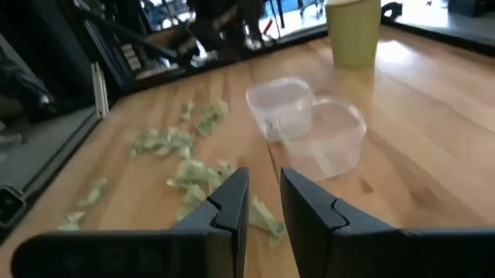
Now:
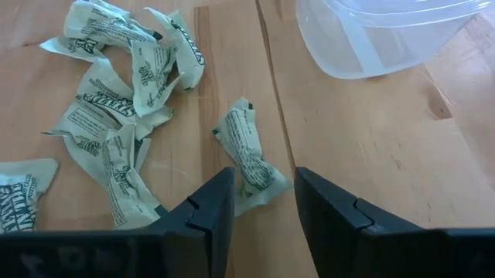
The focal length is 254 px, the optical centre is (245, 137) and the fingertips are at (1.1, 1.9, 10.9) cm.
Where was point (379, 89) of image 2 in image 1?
[335, 184]
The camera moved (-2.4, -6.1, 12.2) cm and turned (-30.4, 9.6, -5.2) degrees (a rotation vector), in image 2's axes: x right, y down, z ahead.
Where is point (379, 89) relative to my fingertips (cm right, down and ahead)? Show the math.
Same point in image 1: (335, 184)
Lens distortion: small
With the camera's turn undone = (335, 184) rotated by (30.4, -9.6, 5.2) degrees = (293, 52)
Parallax in x = 293 − 379 = -86 px
Pixels from centre = 293 − 245 = 48 px
Depth = (focal length × move right − pixels from centre × move ahead) ÷ parallax = (254 × (-2.4) − 48 × 12.2) ÷ (-86) = (-609.6 − 585.6) ÷ (-86) = -1195.2 ÷ (-86) = 13.9 cm
Right of the camera = (x − centre x) × depth ÷ focal length = (379 − 245) × 13.9 ÷ 254 = 7.3 cm
Down from the camera = (y − centre y) × depth ÷ focal length = (89 − 137) × 13.9 ÷ 254 = -2.6 cm
From the fingertips = (right, down, depth) − fingertips = (7.3, -2.6, 13.9) − (1.1, 1.9, 10.9) = (6.2, -4.5, 3.0) cm
If I closed now, would that point be between the fingertips? no
